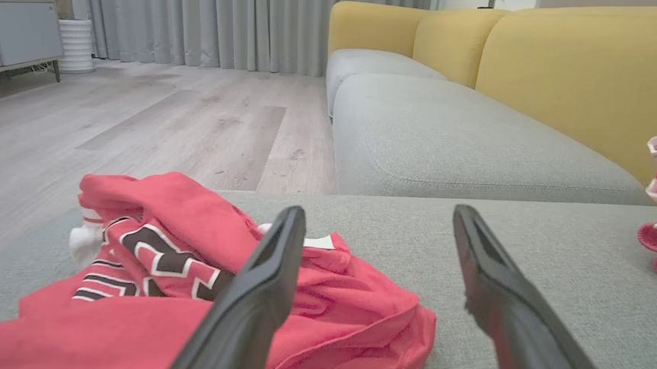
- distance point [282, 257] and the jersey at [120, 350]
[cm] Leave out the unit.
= 15
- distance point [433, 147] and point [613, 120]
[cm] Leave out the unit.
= 49
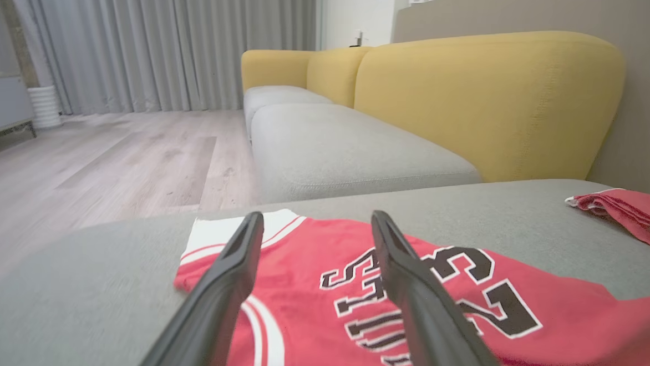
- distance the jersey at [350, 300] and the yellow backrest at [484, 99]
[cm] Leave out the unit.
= 78
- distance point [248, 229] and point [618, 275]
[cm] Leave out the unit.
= 40
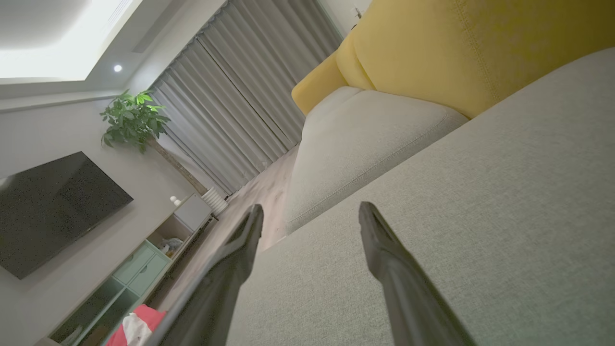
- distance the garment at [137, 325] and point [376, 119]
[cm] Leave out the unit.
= 79
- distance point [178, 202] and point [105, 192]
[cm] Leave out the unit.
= 80
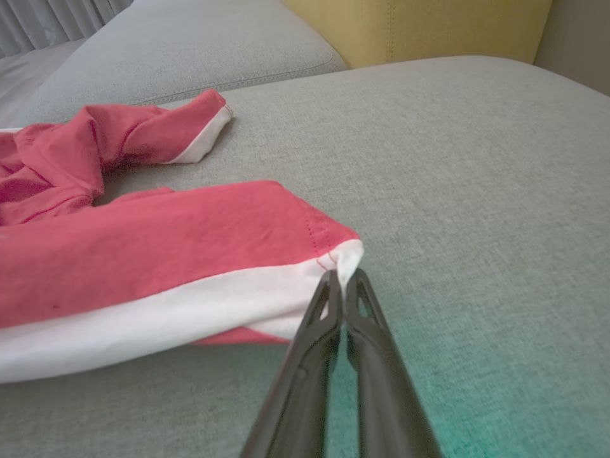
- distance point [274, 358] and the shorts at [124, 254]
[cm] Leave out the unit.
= 7
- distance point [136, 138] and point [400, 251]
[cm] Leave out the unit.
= 17
